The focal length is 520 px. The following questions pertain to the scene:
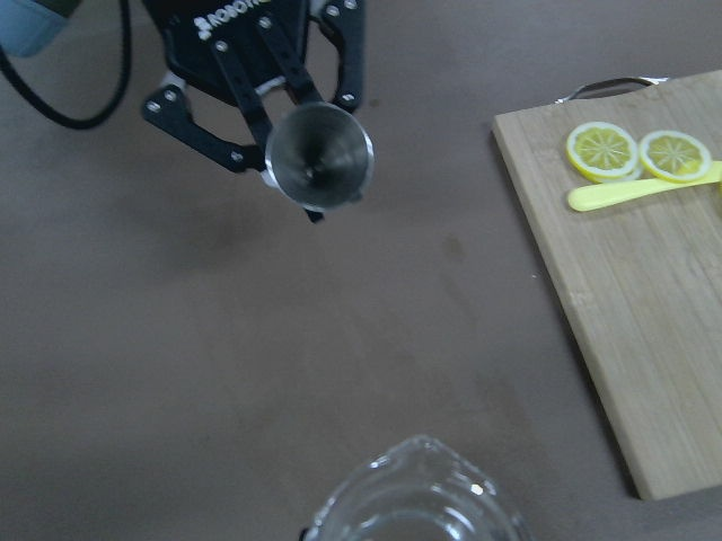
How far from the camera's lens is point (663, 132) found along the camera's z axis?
45.2 centimetres

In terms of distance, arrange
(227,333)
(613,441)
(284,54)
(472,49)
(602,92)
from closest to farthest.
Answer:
(284,54) < (613,441) < (227,333) < (602,92) < (472,49)

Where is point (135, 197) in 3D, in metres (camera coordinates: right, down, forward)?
(-0.207, -0.065, 0.477)

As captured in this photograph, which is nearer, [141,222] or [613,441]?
[613,441]

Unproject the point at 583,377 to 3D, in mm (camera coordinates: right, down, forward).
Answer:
(166, 81, 392)

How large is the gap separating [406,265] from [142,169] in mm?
265

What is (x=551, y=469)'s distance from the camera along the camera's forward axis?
36.6cm

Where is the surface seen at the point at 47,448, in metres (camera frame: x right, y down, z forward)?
(-0.234, 0.134, 0.387)

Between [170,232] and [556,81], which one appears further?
[556,81]

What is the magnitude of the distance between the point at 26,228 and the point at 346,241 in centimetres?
29.0

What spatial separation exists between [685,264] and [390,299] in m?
0.231

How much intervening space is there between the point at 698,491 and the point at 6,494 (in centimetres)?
48.8

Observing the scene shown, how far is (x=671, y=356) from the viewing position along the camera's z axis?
0.378 meters

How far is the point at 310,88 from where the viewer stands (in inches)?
10.91

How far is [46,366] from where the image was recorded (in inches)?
16.28

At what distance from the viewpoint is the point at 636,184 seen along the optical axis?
430 millimetres

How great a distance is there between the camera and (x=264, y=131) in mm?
277

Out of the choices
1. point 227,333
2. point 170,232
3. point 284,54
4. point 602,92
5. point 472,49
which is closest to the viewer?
point 284,54

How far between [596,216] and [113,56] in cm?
50.7

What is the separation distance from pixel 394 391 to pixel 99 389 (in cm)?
22.8

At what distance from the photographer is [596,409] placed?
382 millimetres

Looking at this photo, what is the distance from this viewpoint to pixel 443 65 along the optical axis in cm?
52.8
